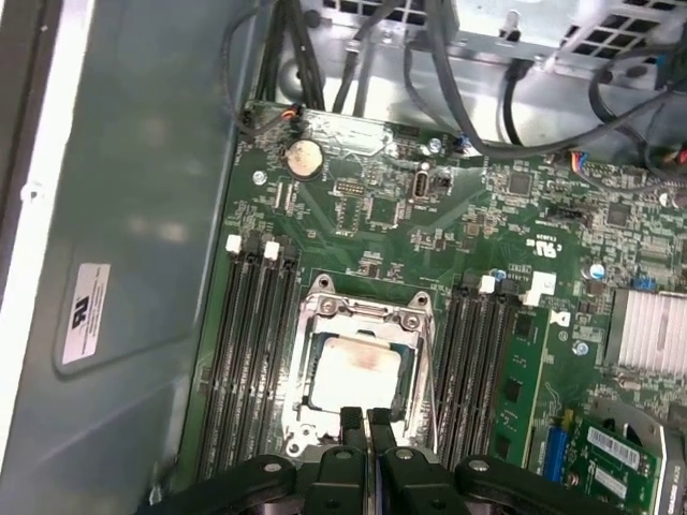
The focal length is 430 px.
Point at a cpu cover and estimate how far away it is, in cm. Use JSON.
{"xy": [365, 318], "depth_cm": 23.3}
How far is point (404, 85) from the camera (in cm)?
25.7
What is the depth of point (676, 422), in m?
0.24
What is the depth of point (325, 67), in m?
0.26
